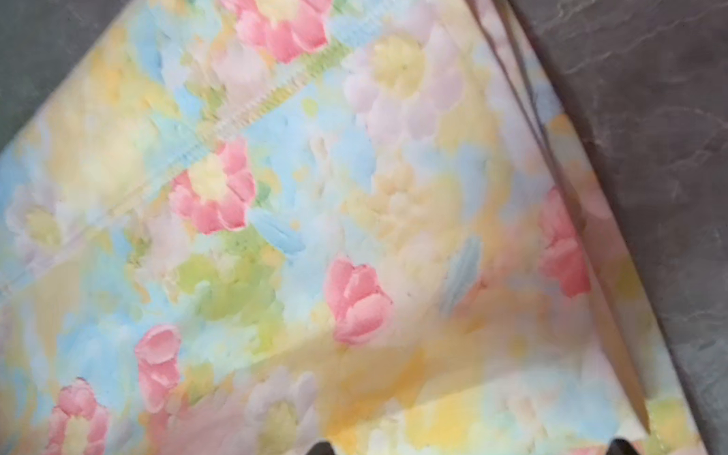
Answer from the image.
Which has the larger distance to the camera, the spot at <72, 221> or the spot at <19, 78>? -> The spot at <19, 78>.
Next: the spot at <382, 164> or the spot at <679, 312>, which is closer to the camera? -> The spot at <679, 312>.
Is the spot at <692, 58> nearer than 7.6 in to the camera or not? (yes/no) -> Yes.
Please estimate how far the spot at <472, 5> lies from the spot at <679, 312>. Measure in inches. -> 4.8 in.
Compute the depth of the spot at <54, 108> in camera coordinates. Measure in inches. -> 9.7 in.
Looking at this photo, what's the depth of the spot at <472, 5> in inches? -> 6.2 in.
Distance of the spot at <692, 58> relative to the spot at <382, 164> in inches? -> 4.5 in.
